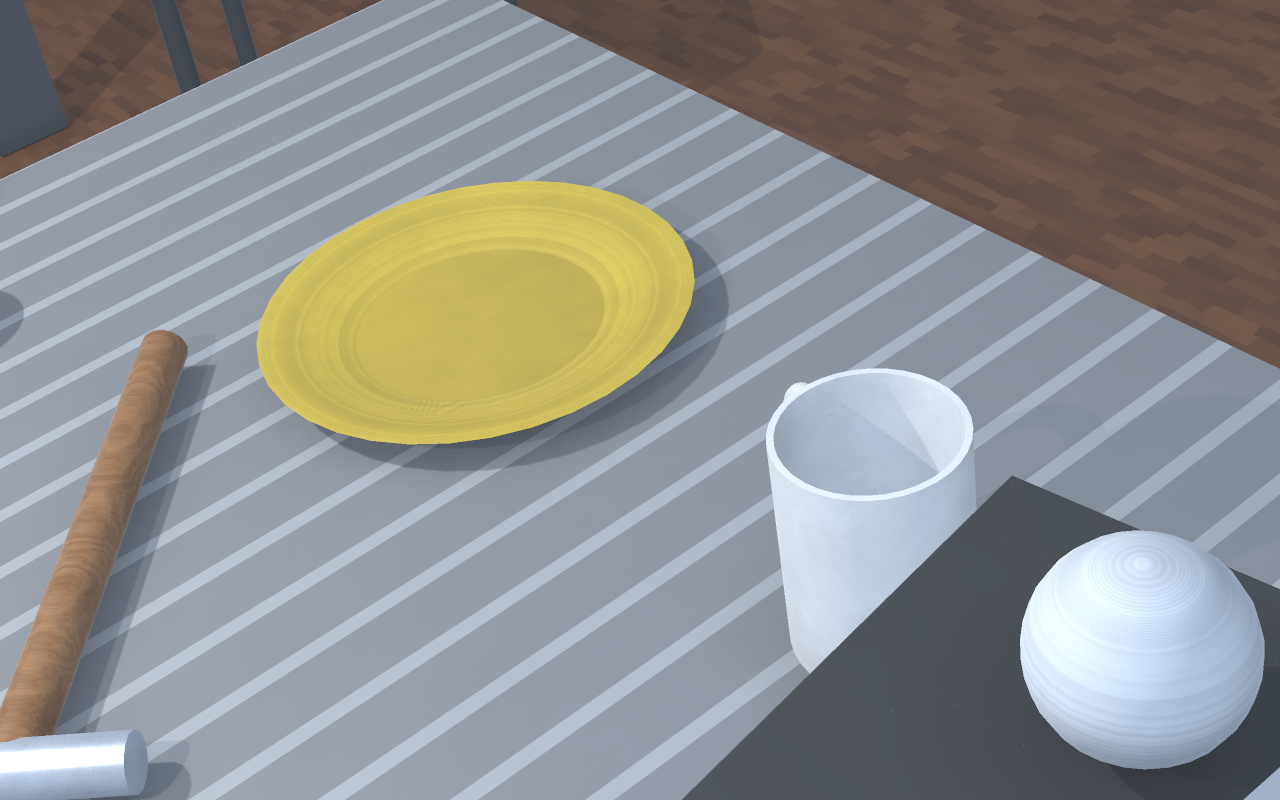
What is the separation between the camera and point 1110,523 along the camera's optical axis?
1.769ft

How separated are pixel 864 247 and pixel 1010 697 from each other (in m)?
0.567

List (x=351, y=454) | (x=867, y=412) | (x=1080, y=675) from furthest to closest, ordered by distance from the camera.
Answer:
1. (x=351, y=454)
2. (x=867, y=412)
3. (x=1080, y=675)

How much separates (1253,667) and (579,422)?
0.540 m

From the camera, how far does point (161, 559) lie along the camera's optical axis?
91.6cm

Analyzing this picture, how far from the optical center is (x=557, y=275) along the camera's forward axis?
105.0 centimetres

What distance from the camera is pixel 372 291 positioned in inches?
41.71

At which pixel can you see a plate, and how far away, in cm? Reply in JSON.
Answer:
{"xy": [475, 312], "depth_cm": 103.3}

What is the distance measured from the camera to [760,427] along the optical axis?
93.2cm

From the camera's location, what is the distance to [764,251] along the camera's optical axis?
1.049 meters

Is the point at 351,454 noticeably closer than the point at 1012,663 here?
No

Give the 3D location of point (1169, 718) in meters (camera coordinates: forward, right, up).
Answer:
(0.438, 0.120, -0.072)

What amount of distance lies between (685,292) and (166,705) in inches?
13.27

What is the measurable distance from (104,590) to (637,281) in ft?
1.042

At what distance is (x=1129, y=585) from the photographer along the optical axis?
442 millimetres

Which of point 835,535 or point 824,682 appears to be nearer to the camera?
point 824,682

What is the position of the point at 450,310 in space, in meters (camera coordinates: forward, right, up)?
(1.038, -0.102, 0.048)

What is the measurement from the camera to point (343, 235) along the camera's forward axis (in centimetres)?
108.7
